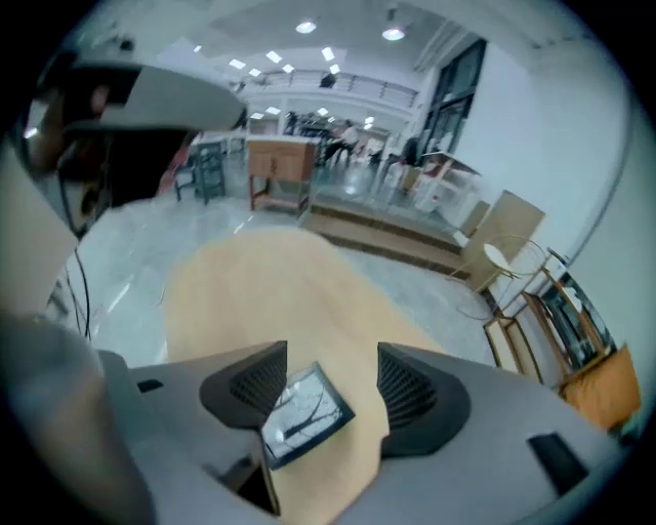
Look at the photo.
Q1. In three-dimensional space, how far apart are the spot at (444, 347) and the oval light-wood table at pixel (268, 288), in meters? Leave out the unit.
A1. 1.1

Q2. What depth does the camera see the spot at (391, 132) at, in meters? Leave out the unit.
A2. 4.9

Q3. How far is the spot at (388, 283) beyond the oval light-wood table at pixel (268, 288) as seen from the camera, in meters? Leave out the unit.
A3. 0.8

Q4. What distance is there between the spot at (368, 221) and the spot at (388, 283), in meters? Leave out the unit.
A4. 0.7

